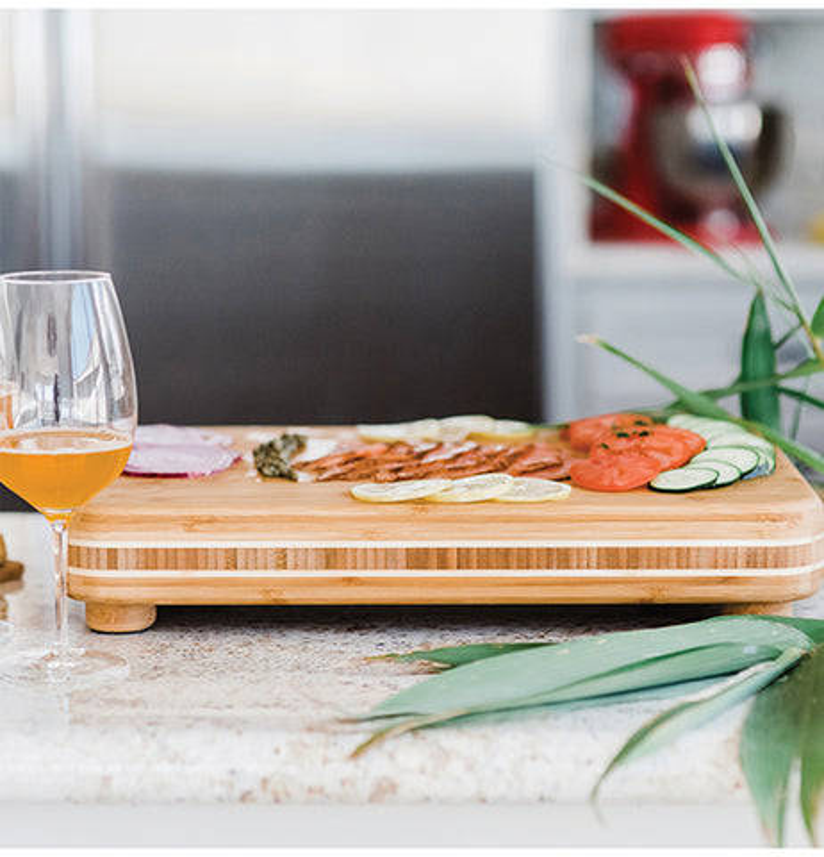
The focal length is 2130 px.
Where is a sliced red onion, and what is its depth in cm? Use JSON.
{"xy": [179, 459], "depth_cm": 149.1}
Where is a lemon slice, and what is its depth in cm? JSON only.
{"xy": [398, 490], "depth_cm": 141.3}
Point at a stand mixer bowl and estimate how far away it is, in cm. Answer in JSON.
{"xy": [703, 156], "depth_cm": 309.9}
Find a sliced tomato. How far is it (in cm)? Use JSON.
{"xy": [650, 445], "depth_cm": 147.8}
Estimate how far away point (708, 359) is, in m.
3.041
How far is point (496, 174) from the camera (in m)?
2.887
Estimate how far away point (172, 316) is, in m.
2.865
